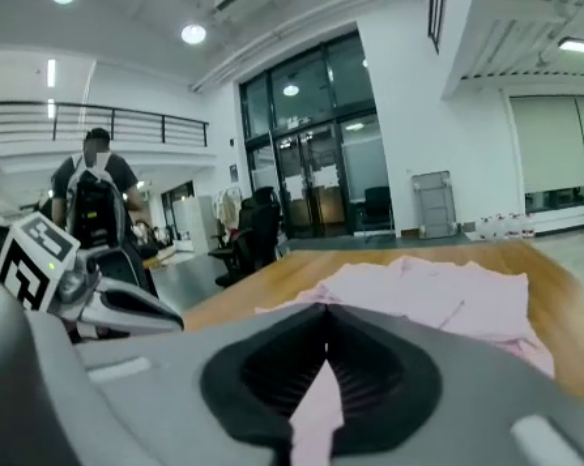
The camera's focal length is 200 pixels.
From this vantage point, how far off is the spot at (350, 142) in m?

around 3.78 m

How much distance lies between the spot at (345, 116) and the spot at (386, 95), point to point in m?

around 1.00 m

Work out how far the spot at (401, 171) is from the camera's viewpoint. (Unit: m)

around 3.06 m

The spot at (386, 95) is less than 6.5 m from camera, true?

yes

how much deeper in the frame is the spot at (345, 116) than the spot at (384, 249)
(Unit: m)

around 2.87 m

I want to know how far the spot at (161, 88) is from the camera. (Unit: m)

around 4.20 m

From the camera, how far is the spot at (373, 240) in m?

around 3.57 m

